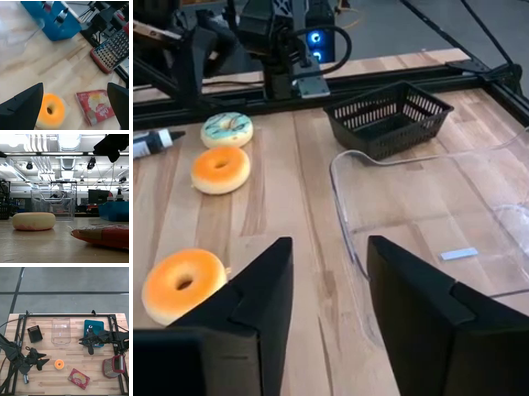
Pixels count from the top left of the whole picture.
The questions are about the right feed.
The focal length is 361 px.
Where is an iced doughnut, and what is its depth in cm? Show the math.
Position in the image: (227, 130)
Edges: (200, 130), (252, 128)
Span in pixels = √((252 - 200)² + (130 - 128)²) = 52 px
Actual span ≈ 8.2 cm
Distance from the camera = focal length · actual span / span in pixels = 361 · 8.2 / 52 = 56.9 cm
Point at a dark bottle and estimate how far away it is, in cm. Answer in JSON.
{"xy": [143, 143], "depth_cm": 54.5}
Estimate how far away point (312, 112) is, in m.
0.627
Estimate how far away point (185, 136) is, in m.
0.603
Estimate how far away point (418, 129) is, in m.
0.505
